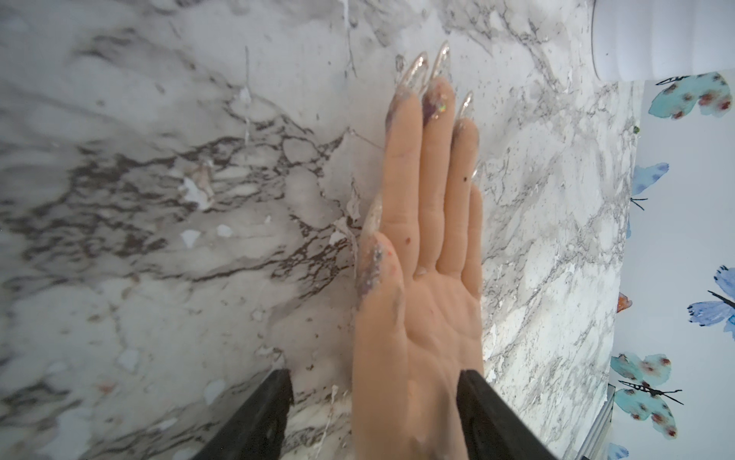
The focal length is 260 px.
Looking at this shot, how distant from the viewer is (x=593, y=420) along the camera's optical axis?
19.21 inches

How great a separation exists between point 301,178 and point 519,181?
174 mm

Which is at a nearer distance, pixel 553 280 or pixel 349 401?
pixel 349 401

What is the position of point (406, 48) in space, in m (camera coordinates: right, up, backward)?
(0.017, 0.079, -0.116)

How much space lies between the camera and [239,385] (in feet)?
0.289

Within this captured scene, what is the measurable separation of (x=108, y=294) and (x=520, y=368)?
285 mm

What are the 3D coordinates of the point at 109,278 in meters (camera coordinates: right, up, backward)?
(-0.067, -0.010, -0.066)

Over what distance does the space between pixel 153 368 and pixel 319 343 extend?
0.172 feet

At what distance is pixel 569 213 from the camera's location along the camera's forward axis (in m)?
0.271

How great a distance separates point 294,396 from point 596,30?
38.8 centimetres

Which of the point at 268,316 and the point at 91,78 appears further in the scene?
the point at 268,316

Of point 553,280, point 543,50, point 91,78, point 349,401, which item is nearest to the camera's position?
point 91,78

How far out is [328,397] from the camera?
11.1cm

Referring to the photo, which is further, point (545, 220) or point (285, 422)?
point (545, 220)

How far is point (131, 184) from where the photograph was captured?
0.067m

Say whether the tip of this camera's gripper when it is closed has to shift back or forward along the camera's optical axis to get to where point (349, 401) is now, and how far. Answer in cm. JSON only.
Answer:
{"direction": "forward", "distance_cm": 2.2}

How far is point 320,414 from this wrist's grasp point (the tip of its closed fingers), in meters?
0.033

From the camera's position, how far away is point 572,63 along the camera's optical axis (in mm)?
236

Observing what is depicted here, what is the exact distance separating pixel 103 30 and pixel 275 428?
0.361 feet

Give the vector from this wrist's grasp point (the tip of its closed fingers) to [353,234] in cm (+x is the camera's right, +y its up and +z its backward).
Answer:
(-0.7, 5.1, -1.5)

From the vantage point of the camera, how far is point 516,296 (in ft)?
0.702

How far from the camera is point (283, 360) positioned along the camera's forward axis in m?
0.097

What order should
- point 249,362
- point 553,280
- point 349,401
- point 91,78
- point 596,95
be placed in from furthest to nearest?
point 596,95, point 553,280, point 349,401, point 249,362, point 91,78

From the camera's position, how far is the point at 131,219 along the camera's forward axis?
0.220ft

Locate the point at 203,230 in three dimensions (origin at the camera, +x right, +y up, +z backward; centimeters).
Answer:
(-5.0, 0.1, -7.7)

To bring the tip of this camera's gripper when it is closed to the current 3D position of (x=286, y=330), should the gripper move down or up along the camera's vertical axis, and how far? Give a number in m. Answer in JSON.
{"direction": "up", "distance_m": 0.017}
